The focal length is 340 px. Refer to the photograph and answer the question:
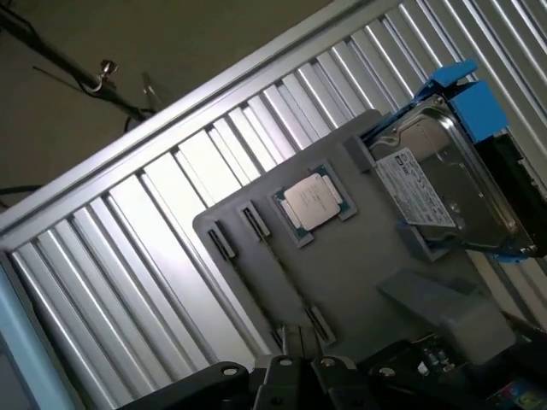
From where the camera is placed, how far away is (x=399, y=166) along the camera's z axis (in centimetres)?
24.6

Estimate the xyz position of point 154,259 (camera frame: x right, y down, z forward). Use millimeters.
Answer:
(-113, 48, 321)

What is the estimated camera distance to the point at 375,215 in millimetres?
316

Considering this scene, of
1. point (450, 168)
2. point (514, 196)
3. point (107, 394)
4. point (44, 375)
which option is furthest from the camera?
point (107, 394)

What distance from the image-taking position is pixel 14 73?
121.4 centimetres

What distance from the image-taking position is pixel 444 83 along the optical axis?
0.534 feet

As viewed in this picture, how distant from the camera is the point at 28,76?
1.213m

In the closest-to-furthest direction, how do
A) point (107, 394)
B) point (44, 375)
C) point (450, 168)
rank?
point (450, 168) → point (44, 375) → point (107, 394)

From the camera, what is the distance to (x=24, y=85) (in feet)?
3.976

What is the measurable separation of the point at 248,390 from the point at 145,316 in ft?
0.823

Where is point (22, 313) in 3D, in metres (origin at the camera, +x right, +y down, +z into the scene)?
(-0.217, 0.090, 0.288)

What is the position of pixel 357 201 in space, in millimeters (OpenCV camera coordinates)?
(80, -7, 316)

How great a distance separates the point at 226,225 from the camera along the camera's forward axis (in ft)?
1.033

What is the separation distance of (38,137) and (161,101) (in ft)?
1.536

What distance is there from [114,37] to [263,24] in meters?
0.543

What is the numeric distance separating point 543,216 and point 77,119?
1.373m

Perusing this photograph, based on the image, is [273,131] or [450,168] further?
[273,131]

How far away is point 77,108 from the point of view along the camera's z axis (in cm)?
120.4

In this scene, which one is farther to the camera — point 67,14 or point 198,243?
point 67,14

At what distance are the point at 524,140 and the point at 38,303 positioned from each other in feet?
1.641

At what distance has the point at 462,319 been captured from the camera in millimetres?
179

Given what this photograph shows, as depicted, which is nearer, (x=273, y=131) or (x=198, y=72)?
(x=273, y=131)

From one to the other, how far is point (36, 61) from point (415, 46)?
1388mm
